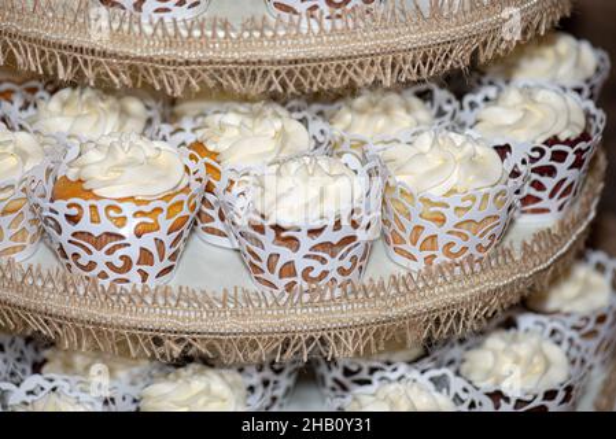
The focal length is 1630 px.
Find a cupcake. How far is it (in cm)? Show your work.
Pixel: (121, 207)
Endpoints: (44, 224), (202, 190)
Size in the image = sqrt((202 - 44)**2 + (224 - 190)**2) = 162 px
Actual size ~ 8.0 cm
Depth = focal length * actual size / size in the image = 1630 * 8.0 / 162 = 80.5 cm
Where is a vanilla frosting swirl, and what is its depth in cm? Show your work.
Pixel: (128, 168)
Endpoints: (69, 163), (185, 170)
Size in the image = sqrt((185 - 69)**2 + (170 - 163)**2) = 116 px
Actual size ~ 5.8 cm
Depth = focal length * actual size / size in the image = 1630 * 5.8 / 116 = 81.5 cm
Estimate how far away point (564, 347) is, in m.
0.989
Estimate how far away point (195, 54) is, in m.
0.770
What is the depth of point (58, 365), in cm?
94.1
